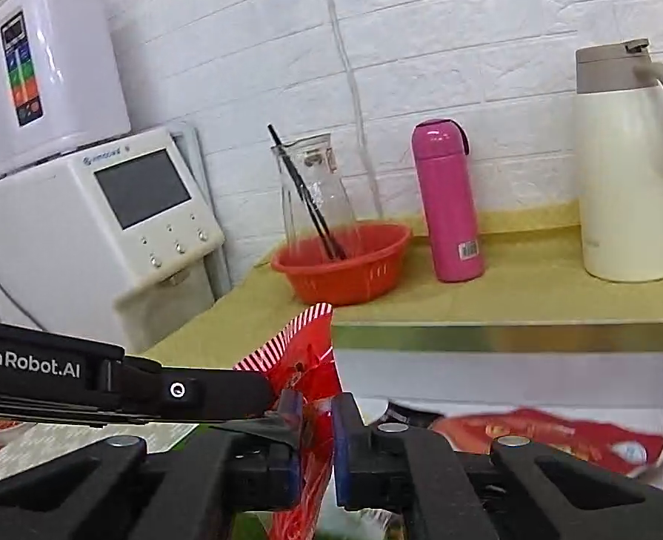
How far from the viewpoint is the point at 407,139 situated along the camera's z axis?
746mm

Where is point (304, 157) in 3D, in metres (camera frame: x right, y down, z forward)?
(-0.034, -0.140, 0.679)

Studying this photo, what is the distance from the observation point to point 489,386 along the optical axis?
0.39 metres

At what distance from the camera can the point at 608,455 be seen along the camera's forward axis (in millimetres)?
282

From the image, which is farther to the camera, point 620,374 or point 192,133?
point 192,133

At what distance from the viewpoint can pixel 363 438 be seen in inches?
3.90

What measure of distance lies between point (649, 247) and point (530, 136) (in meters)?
0.22

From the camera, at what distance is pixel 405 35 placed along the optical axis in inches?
27.28

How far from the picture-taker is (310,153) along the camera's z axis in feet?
2.22

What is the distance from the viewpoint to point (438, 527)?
0.06 m

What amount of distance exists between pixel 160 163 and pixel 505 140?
528 mm

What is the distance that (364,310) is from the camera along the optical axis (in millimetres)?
658

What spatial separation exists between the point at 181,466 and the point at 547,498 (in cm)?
5.5

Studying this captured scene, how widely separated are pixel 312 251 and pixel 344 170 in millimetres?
148

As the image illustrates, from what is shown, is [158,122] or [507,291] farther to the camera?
[158,122]

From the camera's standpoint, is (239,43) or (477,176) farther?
(239,43)

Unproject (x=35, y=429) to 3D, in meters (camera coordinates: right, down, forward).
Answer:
(-0.314, 0.171, 0.510)

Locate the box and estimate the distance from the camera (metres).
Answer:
(501, 337), 0.376 metres
